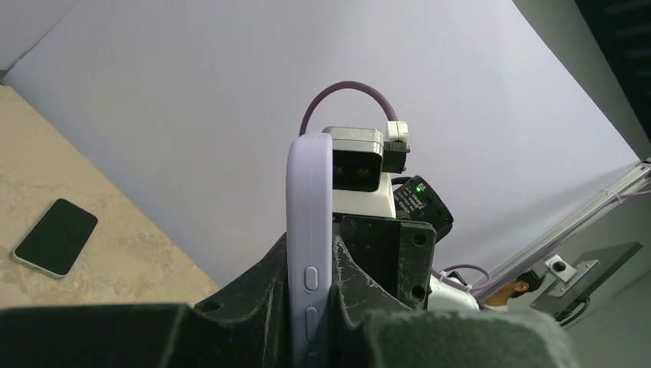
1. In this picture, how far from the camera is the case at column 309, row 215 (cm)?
Around 8.6 cm.
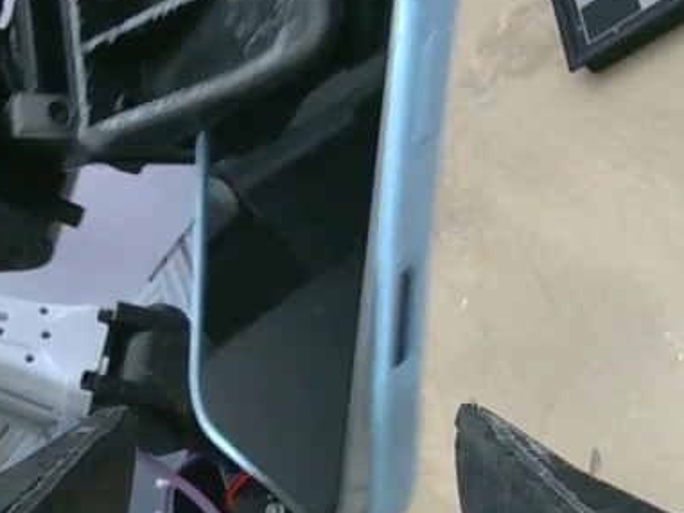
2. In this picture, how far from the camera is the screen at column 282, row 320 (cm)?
Around 16.8 cm.
